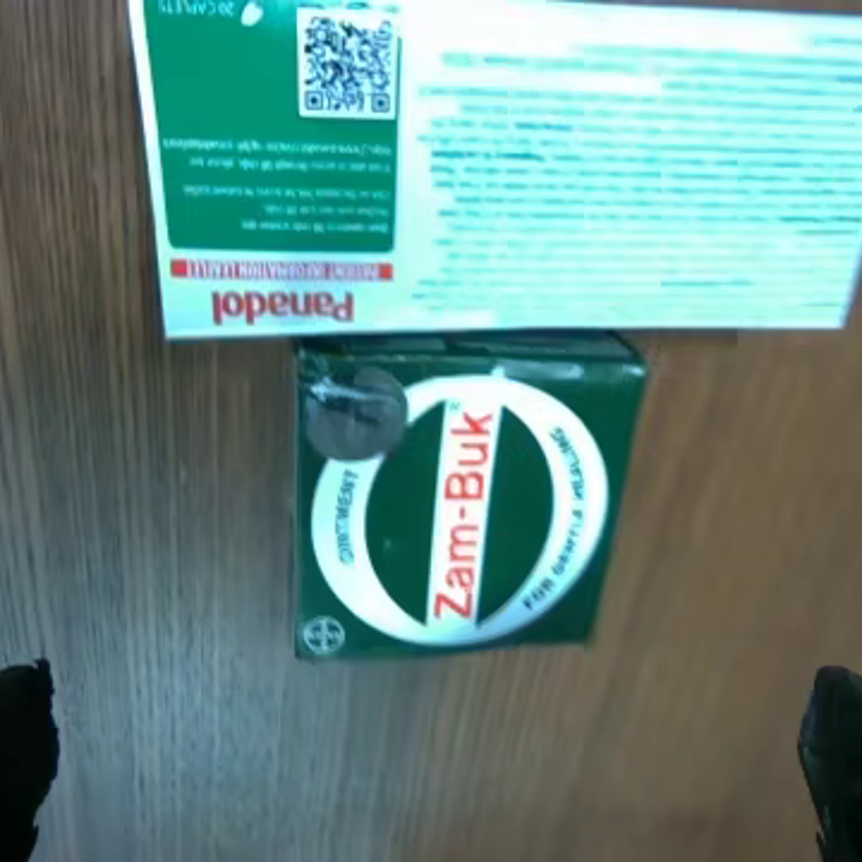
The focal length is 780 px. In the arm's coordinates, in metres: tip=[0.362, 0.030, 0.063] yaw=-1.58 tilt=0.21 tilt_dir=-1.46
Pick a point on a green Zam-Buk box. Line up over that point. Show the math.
Green Zam-Buk box: at (465, 429)
Going straight down, the gripper lands at: (366, 502)
Error right in the image ≈ 0.018 m
Error up in the image ≈ 0.012 m
Image right, in the arm's axes = (cos(yaw), sin(yaw)) = (cos(-1.58), sin(-1.58)) = (-0.009, -1.000)
Image up, in the arm's axes = (-sin(yaw), cos(yaw)) = (1.000, -0.009)
Move = error right * image right + error up * image up = 0.018 * (-0.009, -1.000) + 0.012 * (1.000, -0.009) = (0.012, -0.018) m
New position = tip + move = (0.362, 0.030) + (0.012, -0.018) = (0.374, 0.012) m
Length of the move = sqrt(0.012^2 + (-0.018)^2) = 0.022 m
Lined up to begin with (within 0.02 m)? 0.022 >= 0.02, so no
